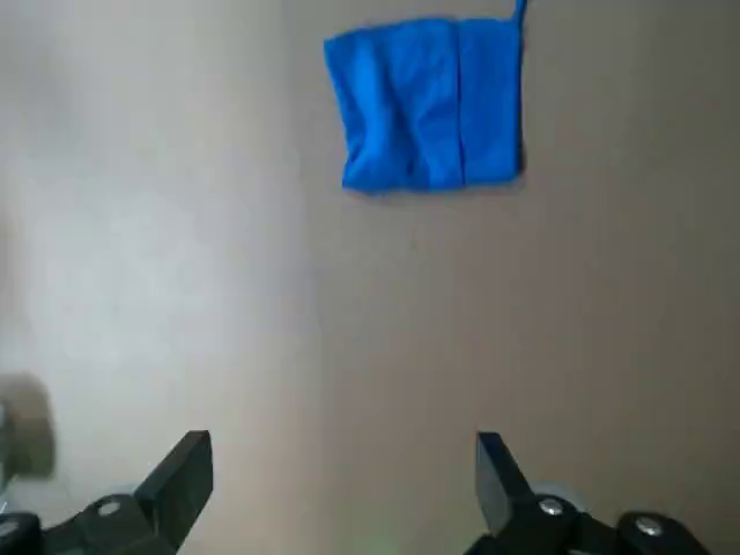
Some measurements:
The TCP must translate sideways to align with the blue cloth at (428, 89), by 6.0 centimetres to the right.
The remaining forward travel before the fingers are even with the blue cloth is 27.8 centimetres.
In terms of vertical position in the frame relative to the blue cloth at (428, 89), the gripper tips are further down.
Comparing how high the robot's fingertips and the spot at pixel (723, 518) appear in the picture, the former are higher.
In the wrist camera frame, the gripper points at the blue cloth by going up.
